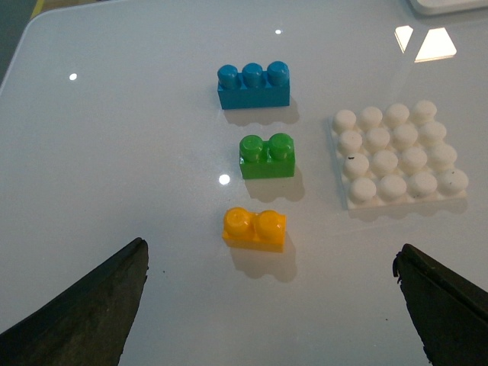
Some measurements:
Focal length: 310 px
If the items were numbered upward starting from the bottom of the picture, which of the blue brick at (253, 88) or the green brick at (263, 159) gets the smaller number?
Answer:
the green brick
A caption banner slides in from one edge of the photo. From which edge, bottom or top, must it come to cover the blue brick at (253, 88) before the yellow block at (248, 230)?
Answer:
top
